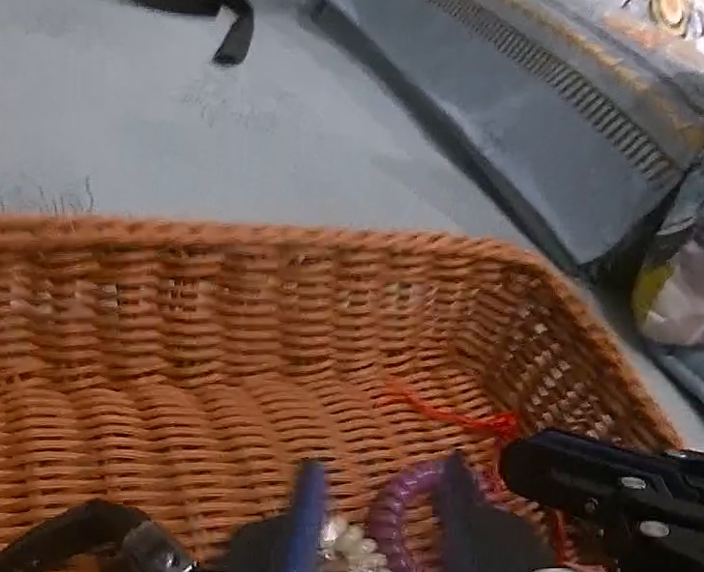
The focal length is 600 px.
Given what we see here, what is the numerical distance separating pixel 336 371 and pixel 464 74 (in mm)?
503

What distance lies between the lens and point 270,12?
2.899 feet

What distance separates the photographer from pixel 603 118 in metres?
0.498

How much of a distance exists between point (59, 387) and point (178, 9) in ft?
2.298

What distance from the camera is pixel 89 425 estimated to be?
7.41 inches

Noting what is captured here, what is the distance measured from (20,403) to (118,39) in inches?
19.70

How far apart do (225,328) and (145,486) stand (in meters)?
0.070

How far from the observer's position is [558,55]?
1.813ft

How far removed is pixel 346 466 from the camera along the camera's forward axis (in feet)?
0.684

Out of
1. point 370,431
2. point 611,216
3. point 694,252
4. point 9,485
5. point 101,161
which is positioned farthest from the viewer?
point 611,216

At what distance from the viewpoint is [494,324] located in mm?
281

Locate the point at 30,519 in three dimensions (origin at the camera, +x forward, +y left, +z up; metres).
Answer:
(0.153, 0.100, -0.069)

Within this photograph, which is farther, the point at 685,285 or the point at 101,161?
the point at 685,285

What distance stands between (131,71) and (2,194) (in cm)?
24.9

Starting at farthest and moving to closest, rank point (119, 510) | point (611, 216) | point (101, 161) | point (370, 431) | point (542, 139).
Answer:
point (542, 139)
point (611, 216)
point (101, 161)
point (370, 431)
point (119, 510)

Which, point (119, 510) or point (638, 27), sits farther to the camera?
point (638, 27)

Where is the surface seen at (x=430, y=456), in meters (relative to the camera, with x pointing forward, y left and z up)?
(0.227, -0.031, -0.067)

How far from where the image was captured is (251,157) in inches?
16.64

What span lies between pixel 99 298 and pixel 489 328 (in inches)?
6.98

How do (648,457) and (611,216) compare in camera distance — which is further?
(611,216)

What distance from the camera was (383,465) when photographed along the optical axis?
215mm

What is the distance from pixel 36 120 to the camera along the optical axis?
368mm

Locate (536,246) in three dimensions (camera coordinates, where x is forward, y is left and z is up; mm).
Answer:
(511, -163, 36)
